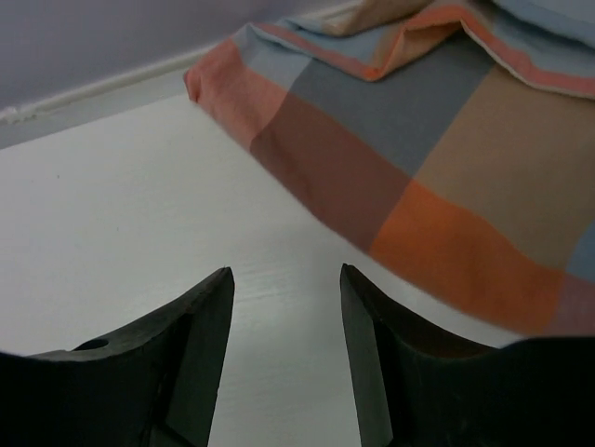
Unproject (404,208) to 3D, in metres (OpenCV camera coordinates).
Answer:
(0.067, -0.011, 0.232)

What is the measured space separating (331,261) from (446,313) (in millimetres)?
78

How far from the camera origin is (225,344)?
13.2 cm

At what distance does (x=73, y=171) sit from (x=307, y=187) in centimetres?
18.8

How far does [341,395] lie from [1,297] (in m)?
0.268

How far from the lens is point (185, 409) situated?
0.086 metres

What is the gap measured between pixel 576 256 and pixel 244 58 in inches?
9.73

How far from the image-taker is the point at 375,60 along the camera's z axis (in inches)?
9.78

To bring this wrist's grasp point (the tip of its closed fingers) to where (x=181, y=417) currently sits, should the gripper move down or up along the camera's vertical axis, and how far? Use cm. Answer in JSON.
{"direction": "down", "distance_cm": 2.5}

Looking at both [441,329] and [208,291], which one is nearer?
[441,329]

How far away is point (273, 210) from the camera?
9.93 inches

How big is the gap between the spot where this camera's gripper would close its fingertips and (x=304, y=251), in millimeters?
96

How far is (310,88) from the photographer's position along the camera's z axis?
255mm

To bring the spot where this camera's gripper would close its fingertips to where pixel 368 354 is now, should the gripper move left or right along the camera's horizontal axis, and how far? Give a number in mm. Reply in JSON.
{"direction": "right", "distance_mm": 22}

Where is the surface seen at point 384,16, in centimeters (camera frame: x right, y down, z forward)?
(5.7, -14.0, 24.4)

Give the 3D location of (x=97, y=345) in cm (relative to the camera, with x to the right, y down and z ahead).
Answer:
(-4.0, 2.4, 7.3)

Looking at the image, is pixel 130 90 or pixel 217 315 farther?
pixel 130 90

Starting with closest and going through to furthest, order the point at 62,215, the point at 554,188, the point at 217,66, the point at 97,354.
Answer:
the point at 97,354, the point at 554,188, the point at 217,66, the point at 62,215

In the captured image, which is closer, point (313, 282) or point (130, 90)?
point (313, 282)

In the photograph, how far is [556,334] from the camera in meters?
0.208

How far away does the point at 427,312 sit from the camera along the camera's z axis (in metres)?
0.228

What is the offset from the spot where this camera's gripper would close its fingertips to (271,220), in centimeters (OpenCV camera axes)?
(-1.4, -2.3, 10.2)

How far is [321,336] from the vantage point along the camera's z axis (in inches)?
9.33

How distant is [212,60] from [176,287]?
160mm

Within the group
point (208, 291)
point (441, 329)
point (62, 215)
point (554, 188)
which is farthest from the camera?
point (62, 215)

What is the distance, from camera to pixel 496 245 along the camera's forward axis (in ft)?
0.704

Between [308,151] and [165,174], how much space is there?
4.24 inches
